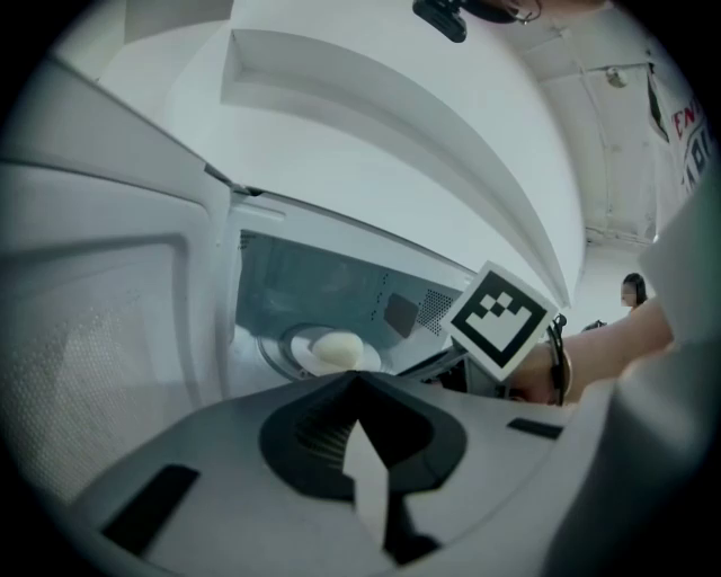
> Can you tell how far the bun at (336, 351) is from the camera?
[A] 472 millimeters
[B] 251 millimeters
[B]
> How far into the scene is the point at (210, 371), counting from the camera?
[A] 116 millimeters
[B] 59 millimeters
[A]
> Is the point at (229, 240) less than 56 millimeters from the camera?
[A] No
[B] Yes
[A]
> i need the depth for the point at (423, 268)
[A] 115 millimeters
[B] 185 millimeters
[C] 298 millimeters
[B]
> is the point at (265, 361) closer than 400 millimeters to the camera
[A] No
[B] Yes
[B]
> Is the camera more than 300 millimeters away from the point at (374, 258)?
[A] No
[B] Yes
[A]
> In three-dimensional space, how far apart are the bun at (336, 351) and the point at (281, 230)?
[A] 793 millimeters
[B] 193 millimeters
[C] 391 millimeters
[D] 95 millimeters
[B]
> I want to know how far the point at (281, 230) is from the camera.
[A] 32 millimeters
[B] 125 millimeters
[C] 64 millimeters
[B]
